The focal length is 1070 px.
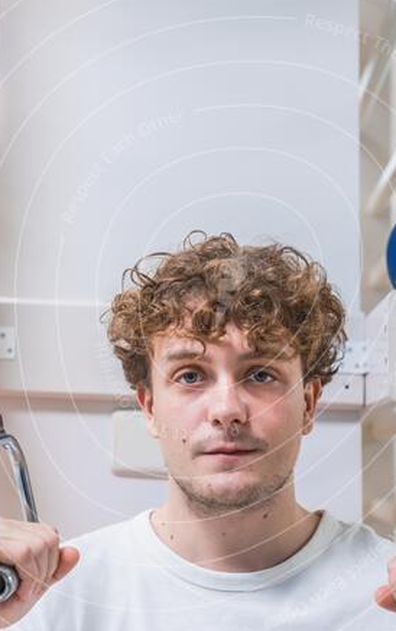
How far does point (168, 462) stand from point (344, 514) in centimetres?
21

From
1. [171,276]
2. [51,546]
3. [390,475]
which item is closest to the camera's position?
[51,546]

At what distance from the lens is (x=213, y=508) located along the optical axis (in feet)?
2.39

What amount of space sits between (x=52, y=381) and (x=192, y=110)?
0.25 meters

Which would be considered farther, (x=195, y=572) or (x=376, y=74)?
(x=376, y=74)

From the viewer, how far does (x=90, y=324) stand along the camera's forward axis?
2.78 feet

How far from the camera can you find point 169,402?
0.74 meters

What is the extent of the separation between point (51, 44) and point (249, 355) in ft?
1.12

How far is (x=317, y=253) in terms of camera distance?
0.87 meters

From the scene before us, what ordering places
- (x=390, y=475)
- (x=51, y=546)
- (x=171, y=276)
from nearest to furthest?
1. (x=51, y=546)
2. (x=171, y=276)
3. (x=390, y=475)

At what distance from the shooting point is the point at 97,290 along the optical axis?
868 millimetres

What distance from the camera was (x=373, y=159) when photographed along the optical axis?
3.55ft

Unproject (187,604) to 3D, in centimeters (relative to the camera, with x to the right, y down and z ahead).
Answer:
(-1, 20, 73)

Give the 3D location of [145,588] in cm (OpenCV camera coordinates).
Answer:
(-4, 19, 74)

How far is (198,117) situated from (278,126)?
0.07 m

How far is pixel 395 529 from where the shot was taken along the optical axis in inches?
38.1

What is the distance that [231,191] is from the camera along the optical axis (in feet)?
2.86

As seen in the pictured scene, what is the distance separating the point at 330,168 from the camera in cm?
88

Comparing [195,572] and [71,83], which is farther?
[71,83]

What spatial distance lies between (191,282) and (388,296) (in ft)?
0.47

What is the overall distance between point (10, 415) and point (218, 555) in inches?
9.4

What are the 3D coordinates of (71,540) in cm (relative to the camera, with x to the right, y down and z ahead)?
(-9, 17, 79)
